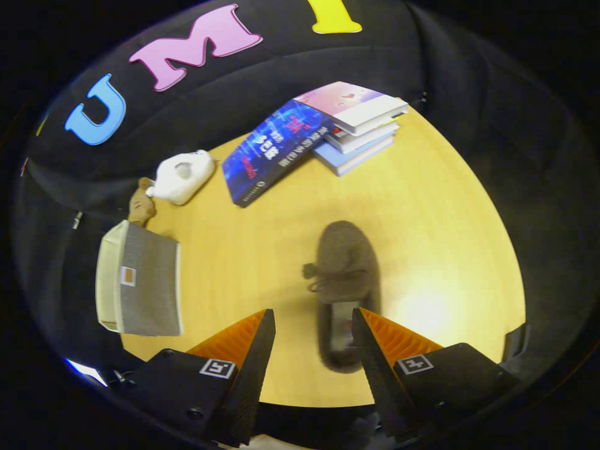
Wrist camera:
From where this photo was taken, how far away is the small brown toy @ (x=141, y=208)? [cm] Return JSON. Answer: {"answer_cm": 58.0}
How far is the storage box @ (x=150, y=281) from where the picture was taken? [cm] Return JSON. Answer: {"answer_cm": 34.2}
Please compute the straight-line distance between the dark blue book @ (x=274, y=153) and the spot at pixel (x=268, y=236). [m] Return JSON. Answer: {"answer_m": 0.189}
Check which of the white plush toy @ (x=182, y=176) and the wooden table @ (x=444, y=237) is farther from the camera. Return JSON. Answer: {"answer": "white plush toy"}
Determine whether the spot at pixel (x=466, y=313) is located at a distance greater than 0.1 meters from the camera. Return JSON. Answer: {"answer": true}
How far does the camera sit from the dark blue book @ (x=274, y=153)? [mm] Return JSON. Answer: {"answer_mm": 385}
